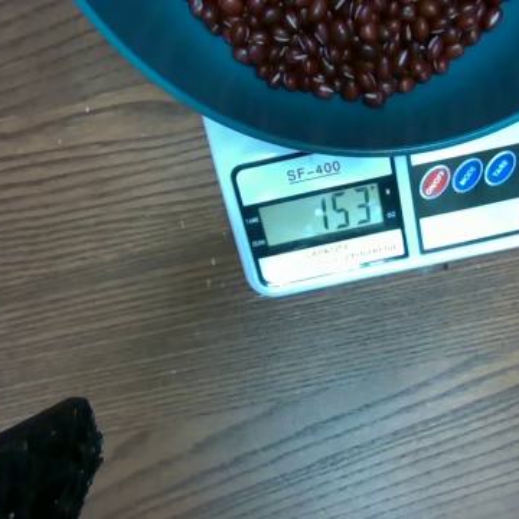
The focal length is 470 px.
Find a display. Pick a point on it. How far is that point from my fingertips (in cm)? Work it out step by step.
Where the fingertips would meet: pixel (323, 426), depth ≈ 9.5 cm
Display: pixel (343, 209), depth ≈ 20.5 cm
Forward = object depth - fingertip depth = 20.5 - 9.5 = 11.0 cm
Right of the fingertips ≈ 0.8 cm
Down from the fingertips ≈ -5.6 cm
Distance = √(forward² + right² + down²) = √(11.0² + 0.8² + (-5.6)²) = 12.4 cm
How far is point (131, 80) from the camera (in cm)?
20.7
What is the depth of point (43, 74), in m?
0.205
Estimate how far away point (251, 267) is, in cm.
21.1
